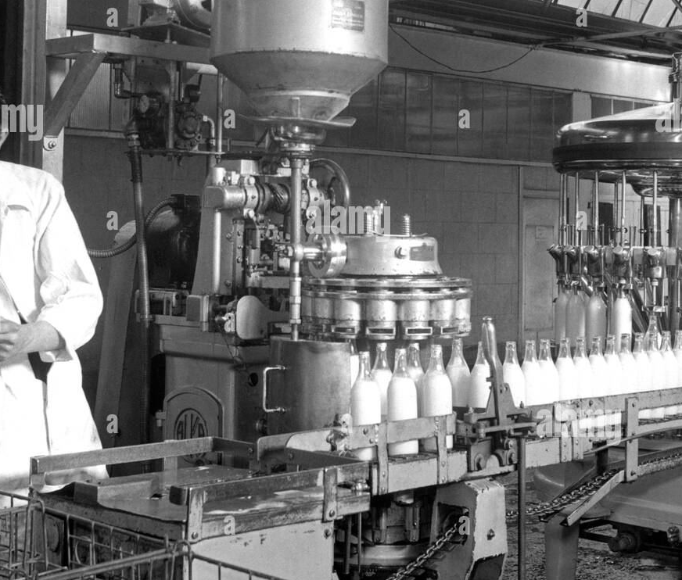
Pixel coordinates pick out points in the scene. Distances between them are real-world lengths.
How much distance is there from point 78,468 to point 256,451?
14.9 inches

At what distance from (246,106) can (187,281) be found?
0.74 metres

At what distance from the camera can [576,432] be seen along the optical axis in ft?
10.3

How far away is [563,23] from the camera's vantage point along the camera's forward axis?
36.1ft

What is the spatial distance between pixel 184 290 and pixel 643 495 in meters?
1.98

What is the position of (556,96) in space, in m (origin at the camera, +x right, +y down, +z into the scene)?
(2.43, -2.18, 12.79)

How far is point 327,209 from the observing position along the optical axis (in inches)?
148

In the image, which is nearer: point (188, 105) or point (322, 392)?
point (322, 392)

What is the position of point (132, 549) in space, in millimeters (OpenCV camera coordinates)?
(-365, 454, 2016)

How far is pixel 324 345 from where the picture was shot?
2.80m

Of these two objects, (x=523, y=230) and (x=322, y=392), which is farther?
(x=523, y=230)

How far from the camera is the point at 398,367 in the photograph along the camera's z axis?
296 cm

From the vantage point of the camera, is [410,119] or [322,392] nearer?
[322,392]

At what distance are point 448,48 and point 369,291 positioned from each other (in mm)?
8763

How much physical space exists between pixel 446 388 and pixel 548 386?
475 millimetres

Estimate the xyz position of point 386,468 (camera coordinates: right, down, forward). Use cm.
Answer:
(10, 40, 258)

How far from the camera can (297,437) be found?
2.54 meters

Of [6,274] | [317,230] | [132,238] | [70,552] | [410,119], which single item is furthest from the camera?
[410,119]

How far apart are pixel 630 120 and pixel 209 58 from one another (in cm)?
197

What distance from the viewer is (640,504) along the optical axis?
4.55 m

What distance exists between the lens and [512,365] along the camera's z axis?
10.5ft

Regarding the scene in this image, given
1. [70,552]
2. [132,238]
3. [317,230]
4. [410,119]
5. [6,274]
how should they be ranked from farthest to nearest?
1. [410,119]
2. [132,238]
3. [317,230]
4. [6,274]
5. [70,552]

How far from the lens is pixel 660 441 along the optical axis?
13.2ft
